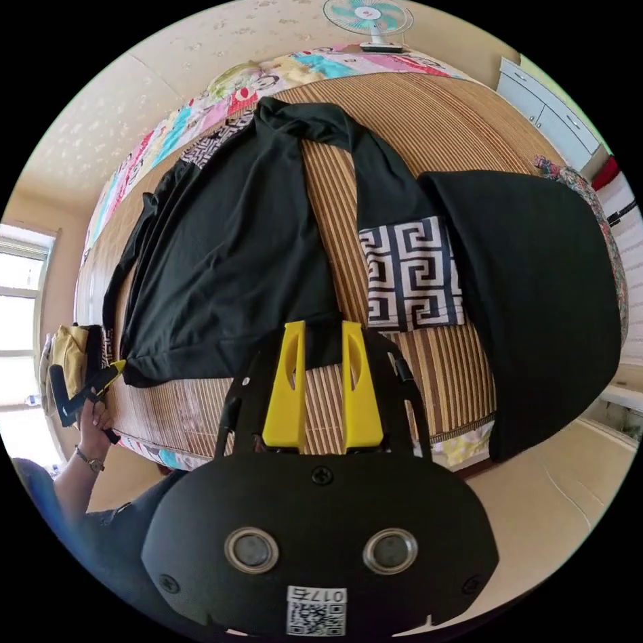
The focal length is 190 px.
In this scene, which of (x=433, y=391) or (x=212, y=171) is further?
(x=212, y=171)

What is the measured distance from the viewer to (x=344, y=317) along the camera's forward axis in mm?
169

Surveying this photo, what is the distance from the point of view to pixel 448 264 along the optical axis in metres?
0.136

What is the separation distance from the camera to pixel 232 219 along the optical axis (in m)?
0.206

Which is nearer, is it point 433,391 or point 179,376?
point 433,391

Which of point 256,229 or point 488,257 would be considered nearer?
point 488,257

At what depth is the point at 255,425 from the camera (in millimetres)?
62

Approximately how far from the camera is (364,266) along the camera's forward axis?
168 mm

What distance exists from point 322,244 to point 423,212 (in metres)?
0.099

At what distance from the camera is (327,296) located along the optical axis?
170 mm

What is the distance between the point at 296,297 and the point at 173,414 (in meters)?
0.248

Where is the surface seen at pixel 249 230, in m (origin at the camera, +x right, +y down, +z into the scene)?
(-0.083, -0.105, 0.198)

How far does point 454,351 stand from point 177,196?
0.470 metres

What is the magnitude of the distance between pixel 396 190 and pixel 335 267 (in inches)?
3.93

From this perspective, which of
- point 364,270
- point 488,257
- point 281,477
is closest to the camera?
point 281,477

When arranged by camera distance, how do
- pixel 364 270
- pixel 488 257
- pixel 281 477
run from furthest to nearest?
pixel 364 270, pixel 488 257, pixel 281 477

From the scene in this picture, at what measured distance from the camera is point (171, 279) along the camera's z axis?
0.736 feet

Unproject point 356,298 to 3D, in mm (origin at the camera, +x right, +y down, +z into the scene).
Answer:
(31, -20, 168)

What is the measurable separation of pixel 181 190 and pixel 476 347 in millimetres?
490

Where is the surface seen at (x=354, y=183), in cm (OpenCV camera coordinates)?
(3.6, -15.5, 18.1)

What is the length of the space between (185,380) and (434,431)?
0.953ft

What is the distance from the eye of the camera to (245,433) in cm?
5.9

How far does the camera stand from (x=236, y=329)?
188 mm
